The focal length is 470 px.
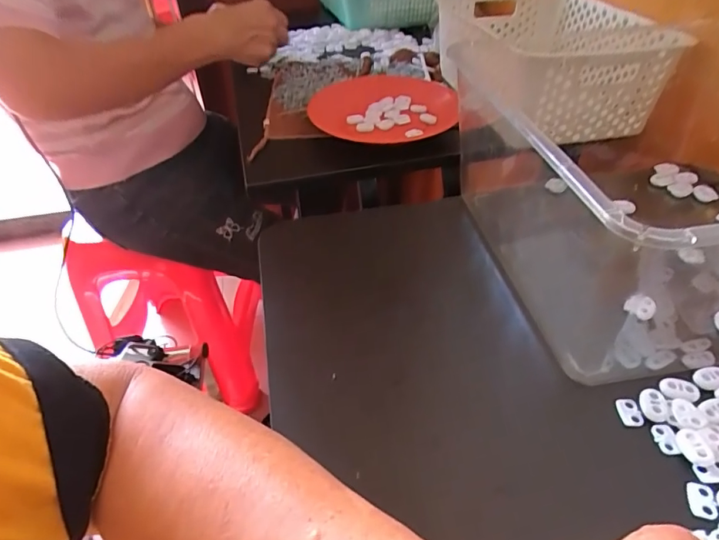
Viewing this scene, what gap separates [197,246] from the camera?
84.5 cm

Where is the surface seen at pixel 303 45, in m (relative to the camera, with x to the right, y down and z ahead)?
(-0.105, -0.423, 0.890)

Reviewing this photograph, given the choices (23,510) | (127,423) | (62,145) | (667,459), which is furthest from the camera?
(62,145)

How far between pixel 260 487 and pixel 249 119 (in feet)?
3.14

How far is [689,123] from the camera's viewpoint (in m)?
0.50

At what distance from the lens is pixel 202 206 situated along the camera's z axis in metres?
0.81

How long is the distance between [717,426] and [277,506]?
0.866 ft

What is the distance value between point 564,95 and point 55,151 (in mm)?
745

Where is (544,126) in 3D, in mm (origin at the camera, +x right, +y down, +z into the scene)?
(219, -169, 557)

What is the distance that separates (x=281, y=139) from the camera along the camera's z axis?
0.60 metres

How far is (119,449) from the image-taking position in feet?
0.78

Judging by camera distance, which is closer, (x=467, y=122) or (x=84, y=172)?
(x=467, y=122)

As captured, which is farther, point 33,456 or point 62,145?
point 62,145

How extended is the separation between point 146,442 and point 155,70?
0.53 metres

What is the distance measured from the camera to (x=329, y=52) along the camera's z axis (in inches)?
35.59

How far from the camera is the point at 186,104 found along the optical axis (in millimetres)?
875

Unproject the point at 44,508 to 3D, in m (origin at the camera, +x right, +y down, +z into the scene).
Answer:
(-0.146, 0.110, 0.219)

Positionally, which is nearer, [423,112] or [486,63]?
[486,63]

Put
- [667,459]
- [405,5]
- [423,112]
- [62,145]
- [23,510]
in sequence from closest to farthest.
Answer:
[23,510] → [667,459] → [423,112] → [62,145] → [405,5]

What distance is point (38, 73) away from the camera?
642 mm

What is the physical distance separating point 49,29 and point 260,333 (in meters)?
0.95

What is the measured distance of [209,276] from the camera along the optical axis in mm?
1017

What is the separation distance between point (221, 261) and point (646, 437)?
727 millimetres
